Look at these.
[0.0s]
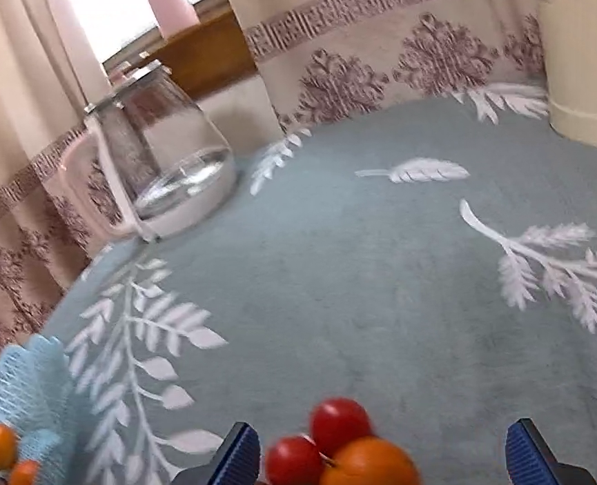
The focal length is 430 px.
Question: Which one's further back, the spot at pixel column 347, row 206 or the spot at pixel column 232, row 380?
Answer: Measured from the camera, the farther of the spot at pixel column 347, row 206 and the spot at pixel column 232, row 380 is the spot at pixel column 347, row 206.

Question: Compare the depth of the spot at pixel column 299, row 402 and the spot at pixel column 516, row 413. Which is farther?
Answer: For the spot at pixel column 299, row 402 versus the spot at pixel column 516, row 413, the deeper object is the spot at pixel column 299, row 402.

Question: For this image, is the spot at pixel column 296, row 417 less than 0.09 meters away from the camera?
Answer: No.

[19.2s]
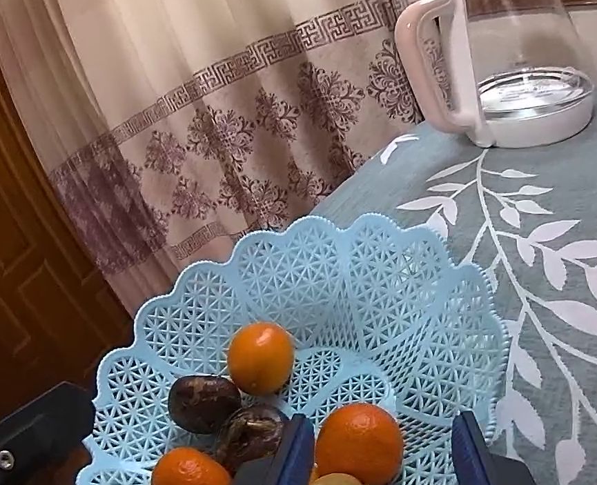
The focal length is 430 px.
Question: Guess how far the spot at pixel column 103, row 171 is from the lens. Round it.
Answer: The distance from the camera to the spot at pixel column 103, row 171 comes out to 1.31 meters.

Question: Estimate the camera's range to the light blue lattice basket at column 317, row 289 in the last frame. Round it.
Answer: Relative to the camera, the light blue lattice basket at column 317, row 289 in the last frame sits at a depth of 0.26 meters.

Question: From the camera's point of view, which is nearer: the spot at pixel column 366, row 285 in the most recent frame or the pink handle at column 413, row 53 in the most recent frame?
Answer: The spot at pixel column 366, row 285 in the most recent frame and the pink handle at column 413, row 53 in the most recent frame differ in depth, and the closer of them is the spot at pixel column 366, row 285 in the most recent frame.

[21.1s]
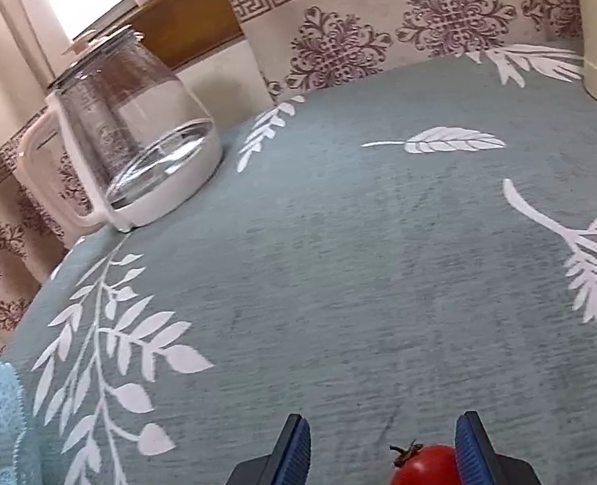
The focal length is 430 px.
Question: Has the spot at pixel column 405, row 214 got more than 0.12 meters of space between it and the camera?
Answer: Yes.

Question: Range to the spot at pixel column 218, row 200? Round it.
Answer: From the lens, the spot at pixel column 218, row 200 is about 0.37 meters away.

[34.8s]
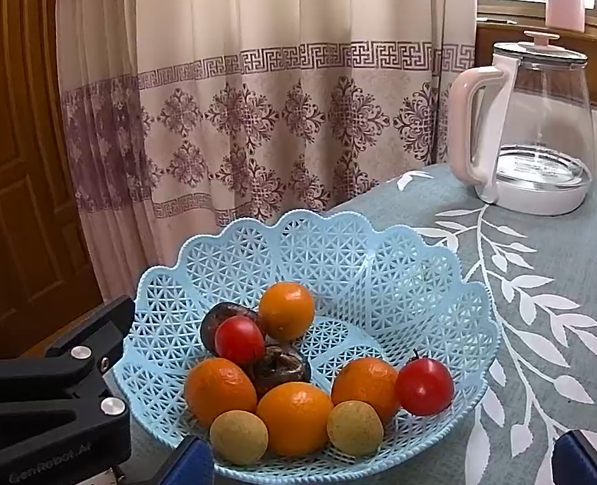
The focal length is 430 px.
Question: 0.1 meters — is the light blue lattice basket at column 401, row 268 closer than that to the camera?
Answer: No.

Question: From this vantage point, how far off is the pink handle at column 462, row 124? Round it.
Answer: The distance from the camera to the pink handle at column 462, row 124 is 0.40 meters.

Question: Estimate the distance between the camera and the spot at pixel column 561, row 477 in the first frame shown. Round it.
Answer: The spot at pixel column 561, row 477 in the first frame shown appears at a camera distance of 0.07 meters.

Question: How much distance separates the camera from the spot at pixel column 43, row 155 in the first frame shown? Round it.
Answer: The spot at pixel column 43, row 155 in the first frame shown appears at a camera distance of 0.68 meters.

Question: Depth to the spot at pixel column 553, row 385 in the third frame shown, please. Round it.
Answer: Relative to the camera, the spot at pixel column 553, row 385 in the third frame shown sits at a depth of 0.13 meters.

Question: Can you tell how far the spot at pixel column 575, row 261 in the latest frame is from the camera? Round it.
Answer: Looking through the camera, the spot at pixel column 575, row 261 in the latest frame is about 0.32 meters away.

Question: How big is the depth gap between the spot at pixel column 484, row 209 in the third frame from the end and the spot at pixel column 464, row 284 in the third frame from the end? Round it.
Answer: Seen from the camera, the spot at pixel column 484, row 209 in the third frame from the end lies further off than the spot at pixel column 464, row 284 in the third frame from the end by about 0.11 meters.

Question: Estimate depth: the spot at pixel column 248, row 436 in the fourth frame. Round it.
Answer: The spot at pixel column 248, row 436 in the fourth frame appears at a camera distance of 0.17 meters.

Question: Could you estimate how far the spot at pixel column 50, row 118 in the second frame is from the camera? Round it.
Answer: By my estimate, the spot at pixel column 50, row 118 in the second frame is 1.21 meters from the camera.

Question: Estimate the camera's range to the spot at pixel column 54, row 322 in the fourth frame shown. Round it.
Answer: Looking through the camera, the spot at pixel column 54, row 322 in the fourth frame shown is about 1.65 meters away.

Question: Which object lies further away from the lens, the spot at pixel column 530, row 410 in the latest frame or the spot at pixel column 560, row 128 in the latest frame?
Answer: Of the spot at pixel column 530, row 410 in the latest frame and the spot at pixel column 560, row 128 in the latest frame, the one farther from the camera is the spot at pixel column 560, row 128 in the latest frame.

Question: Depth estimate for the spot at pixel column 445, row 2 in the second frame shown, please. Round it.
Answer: The camera is separated from the spot at pixel column 445, row 2 in the second frame shown by 0.31 meters.

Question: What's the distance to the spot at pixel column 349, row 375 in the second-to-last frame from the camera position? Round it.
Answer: The camera is separated from the spot at pixel column 349, row 375 in the second-to-last frame by 0.17 meters.

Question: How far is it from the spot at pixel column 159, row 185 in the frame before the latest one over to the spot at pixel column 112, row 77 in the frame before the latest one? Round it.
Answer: The direct distance between the spot at pixel column 159, row 185 in the frame before the latest one and the spot at pixel column 112, row 77 in the frame before the latest one works out to 0.12 meters.

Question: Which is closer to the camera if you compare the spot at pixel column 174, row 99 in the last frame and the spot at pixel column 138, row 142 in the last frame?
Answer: From the camera's viewpoint, the closer of the spot at pixel column 174, row 99 in the last frame and the spot at pixel column 138, row 142 in the last frame is the spot at pixel column 174, row 99 in the last frame.

